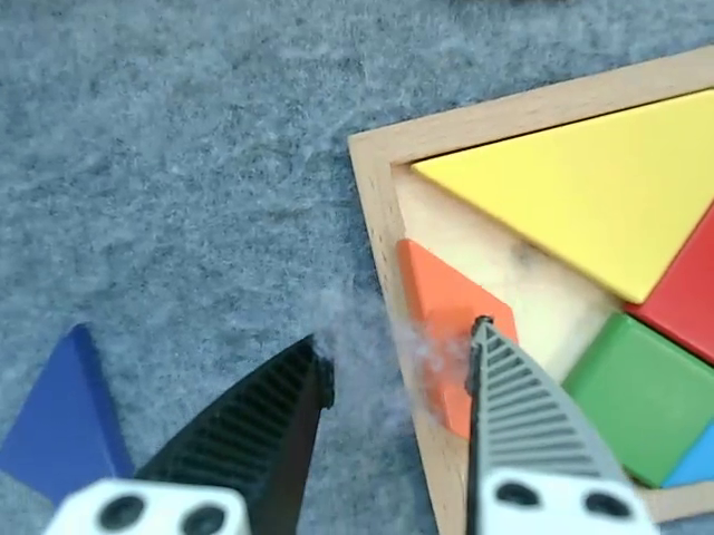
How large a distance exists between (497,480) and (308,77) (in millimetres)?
103

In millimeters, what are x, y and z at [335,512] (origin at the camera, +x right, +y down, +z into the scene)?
(-6, 69, 143)

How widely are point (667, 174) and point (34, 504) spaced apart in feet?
0.628

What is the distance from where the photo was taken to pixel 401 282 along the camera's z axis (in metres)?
0.127

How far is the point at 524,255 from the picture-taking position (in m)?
0.132

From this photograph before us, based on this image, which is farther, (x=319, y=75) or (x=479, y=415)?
(x=319, y=75)

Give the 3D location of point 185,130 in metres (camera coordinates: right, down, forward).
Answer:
(-0.045, -0.036, 0.132)

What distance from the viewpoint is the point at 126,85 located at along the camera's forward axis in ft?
0.431

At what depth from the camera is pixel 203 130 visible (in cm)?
13.2

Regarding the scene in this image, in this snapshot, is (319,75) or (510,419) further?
(319,75)

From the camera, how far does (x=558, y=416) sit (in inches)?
3.60

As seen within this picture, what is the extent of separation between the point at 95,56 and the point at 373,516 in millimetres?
145

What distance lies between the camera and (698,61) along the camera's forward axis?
0.120m

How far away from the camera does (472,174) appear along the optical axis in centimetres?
12.3

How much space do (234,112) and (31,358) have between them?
0.087m

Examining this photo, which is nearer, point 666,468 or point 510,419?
point 510,419

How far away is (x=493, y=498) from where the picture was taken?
0.242 ft

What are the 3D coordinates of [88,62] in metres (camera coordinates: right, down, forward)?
(-0.070, -0.053, 0.131)

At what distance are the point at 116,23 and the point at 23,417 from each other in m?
0.105

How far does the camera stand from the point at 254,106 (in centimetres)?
13.1

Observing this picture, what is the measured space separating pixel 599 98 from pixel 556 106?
0.034 feet
